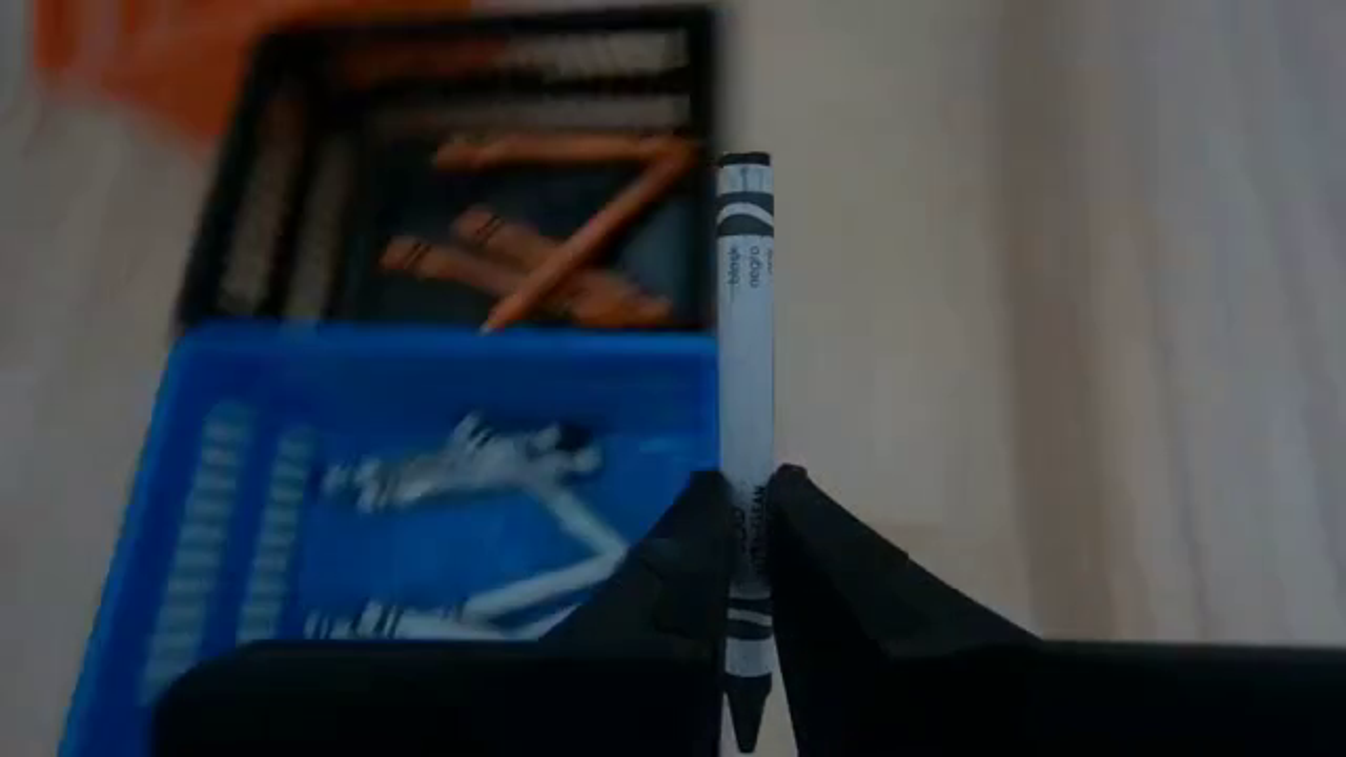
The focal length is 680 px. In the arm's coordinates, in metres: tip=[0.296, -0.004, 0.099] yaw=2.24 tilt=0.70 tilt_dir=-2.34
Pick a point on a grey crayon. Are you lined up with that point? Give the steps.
Grey crayon: at (741, 316)
Going straight down, the gripper lands at: (753, 556)
Error right in the image ≈ 0.000 m
Error up in the image ≈ 0.023 m
Image right, in the arm's axes = (cos(yaw), sin(yaw)) = (cos(2.24), sin(2.24)) = (-0.620, 0.784)
Image up, in the arm's axes = (-sin(yaw), cos(yaw)) = (-0.784, -0.620)
Move = error right × image right + error up × image up = 0.000 × (-0.620, 0.784) + 0.023 × (-0.784, -0.620) = (-0.018, -0.014) m
Goal = tip + move = (0.296, -0.004) + (-0.018, -0.014) = (0.278, -0.018) m
Length of the move = √((-0.018)² + (-0.014)²) = 0.023 m
Lined up (within 0.02 m)? 0.023 ≥ 0.02, so no
